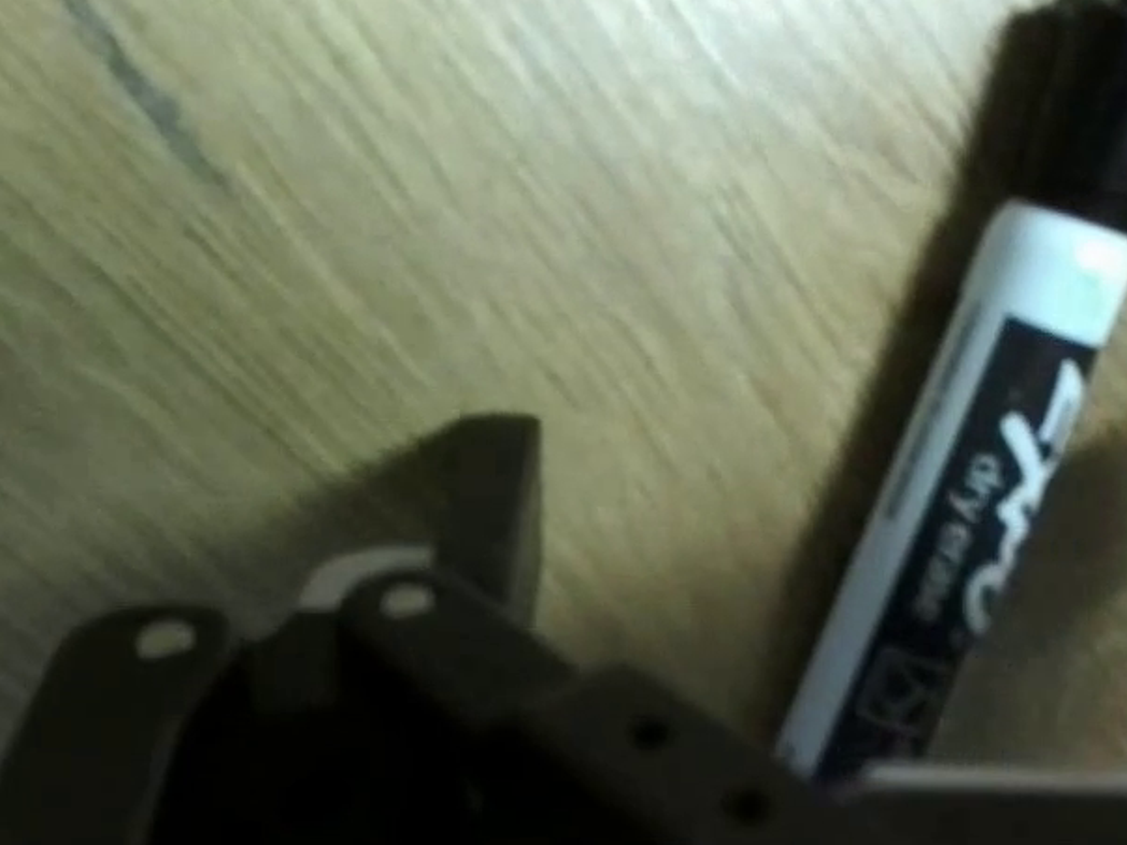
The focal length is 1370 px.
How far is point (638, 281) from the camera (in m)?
0.169
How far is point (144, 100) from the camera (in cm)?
15.4
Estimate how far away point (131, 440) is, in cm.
16.2
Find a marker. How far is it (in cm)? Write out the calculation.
Position in the image: (1004, 391)
Endpoints: (938, 353), (1079, 411)
Size in the image = sqrt((1079 - 938)**2 + (411 - 353)**2) = 152 px
Real size ~ 1.8 cm
Depth = focal length * real size / size in the image = 1370 * 1.8 / 152 = 16.2 cm
